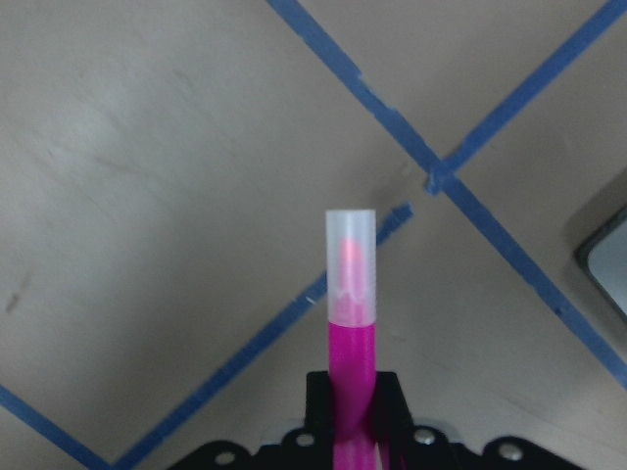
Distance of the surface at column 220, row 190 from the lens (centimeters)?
22 cm.
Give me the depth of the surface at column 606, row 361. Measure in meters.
0.25 m.
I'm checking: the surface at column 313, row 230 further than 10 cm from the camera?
Yes.
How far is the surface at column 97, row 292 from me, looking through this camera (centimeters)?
23 cm.
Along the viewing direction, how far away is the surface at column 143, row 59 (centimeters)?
21 cm.
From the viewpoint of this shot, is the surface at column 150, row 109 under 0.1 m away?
No.
